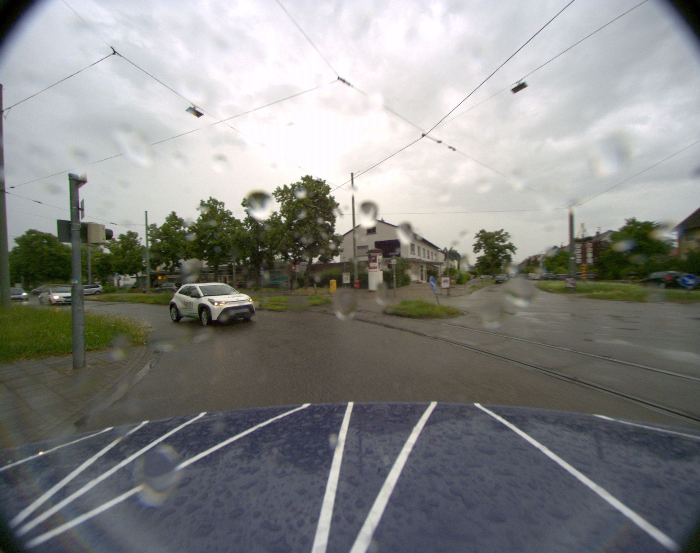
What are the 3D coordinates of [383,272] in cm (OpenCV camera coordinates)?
(366, -77, 2763)

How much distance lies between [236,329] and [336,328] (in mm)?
3553

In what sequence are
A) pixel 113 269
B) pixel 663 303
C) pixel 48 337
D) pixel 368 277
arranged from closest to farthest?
pixel 48 337 → pixel 663 303 → pixel 368 277 → pixel 113 269

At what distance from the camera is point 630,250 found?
113 ft

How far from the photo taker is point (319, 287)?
27723mm

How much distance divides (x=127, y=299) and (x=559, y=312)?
1189 inches

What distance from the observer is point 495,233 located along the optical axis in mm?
56539

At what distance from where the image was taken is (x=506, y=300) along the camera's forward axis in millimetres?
15693

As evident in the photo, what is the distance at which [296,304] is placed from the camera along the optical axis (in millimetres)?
14405

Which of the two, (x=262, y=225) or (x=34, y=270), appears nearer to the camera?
(x=262, y=225)

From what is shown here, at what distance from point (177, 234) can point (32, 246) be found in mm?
38271

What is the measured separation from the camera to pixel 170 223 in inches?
1599

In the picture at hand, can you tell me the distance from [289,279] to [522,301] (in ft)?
93.5

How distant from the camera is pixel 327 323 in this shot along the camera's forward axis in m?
8.75

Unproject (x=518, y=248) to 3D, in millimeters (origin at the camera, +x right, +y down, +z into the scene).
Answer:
(39583, -7312, 58119)

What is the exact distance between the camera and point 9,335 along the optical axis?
6751 millimetres

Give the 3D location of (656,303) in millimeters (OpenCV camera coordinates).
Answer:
(14725, 1189, 11867)

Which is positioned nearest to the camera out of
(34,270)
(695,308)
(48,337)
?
(48,337)

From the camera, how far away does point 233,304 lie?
8.65 meters

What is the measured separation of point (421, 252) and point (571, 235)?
65.3 ft

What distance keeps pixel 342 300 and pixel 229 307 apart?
988cm

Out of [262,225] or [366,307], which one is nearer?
[366,307]

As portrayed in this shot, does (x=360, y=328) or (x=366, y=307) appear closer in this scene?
(x=360, y=328)
